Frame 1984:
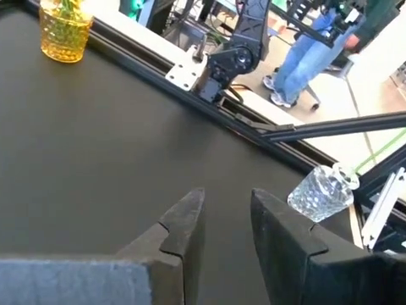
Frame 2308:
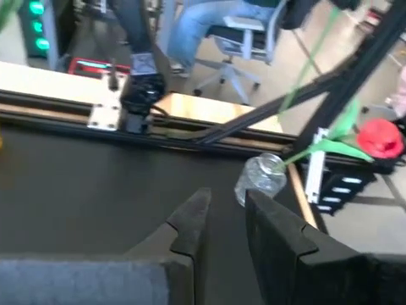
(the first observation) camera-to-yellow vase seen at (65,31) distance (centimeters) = 40
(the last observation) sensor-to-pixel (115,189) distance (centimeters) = 46
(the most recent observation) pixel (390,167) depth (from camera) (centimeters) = 67
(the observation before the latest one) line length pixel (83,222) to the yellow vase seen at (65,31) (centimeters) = 28
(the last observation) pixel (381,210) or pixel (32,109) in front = pixel (32,109)
